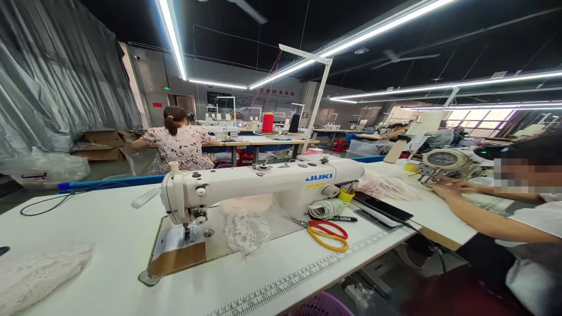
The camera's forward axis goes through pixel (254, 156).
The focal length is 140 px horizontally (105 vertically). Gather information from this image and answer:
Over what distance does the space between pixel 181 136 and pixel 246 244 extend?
98.6cm

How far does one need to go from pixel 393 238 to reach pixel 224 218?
46.4cm

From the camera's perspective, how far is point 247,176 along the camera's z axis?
0.916 ft

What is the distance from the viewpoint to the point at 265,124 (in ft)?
1.884

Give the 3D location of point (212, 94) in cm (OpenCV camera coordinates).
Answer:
(-166.4, -328.2, 542.8)

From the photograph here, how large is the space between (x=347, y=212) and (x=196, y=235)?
1.573ft

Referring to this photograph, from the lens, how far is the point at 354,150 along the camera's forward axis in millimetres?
3490

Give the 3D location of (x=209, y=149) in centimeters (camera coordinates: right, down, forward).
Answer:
(-55.3, -11.5, 168.5)

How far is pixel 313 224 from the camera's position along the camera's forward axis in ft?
1.293

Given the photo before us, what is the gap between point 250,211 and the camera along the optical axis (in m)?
0.417

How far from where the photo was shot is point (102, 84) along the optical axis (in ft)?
8.195

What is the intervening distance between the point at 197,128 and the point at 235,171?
0.962 m

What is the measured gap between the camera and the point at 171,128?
100.0 centimetres

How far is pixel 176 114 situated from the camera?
3.510ft

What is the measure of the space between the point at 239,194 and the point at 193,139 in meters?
0.940

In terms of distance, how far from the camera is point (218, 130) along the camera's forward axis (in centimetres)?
155.0

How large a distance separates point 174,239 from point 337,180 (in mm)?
502

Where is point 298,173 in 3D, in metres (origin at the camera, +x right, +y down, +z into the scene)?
(0.107, 0.055, 0.334)
